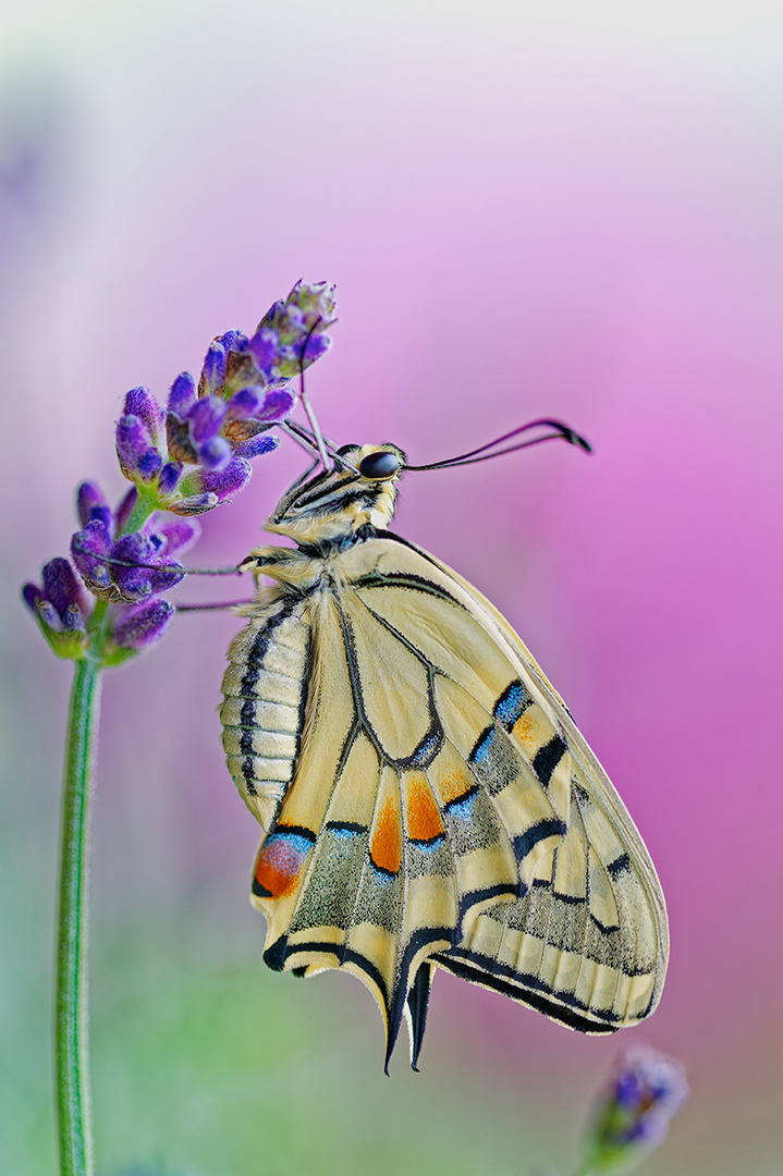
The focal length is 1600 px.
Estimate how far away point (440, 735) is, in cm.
11.5
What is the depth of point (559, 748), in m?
0.110
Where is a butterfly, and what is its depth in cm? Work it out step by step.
Location: (423, 779)
Opposite edges: (277, 511), (573, 1028)
Span in pixels = sqrt((573 - 277)^2 + (1028 - 511)^2) = 596 px
Actual span: about 4.2 cm
Depth = focal length * actual span / span in pixels = 1600 * 4.2 / 596 = 11.3 cm
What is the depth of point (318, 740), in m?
0.115
